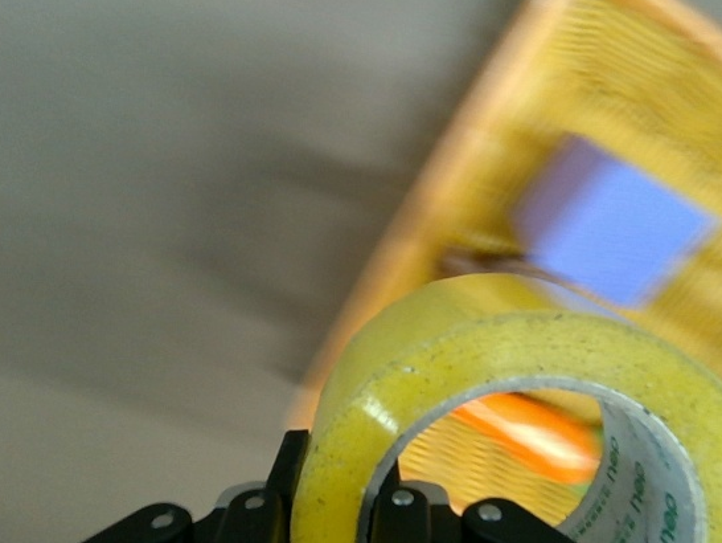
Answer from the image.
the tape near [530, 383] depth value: 4 inches.
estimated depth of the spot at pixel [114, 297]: 14 inches.
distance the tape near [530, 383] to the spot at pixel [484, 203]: 8 inches.
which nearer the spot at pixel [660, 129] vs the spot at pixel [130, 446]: The spot at pixel [660, 129].
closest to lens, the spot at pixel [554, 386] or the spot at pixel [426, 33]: The spot at pixel [554, 386].
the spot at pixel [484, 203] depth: 12 inches.
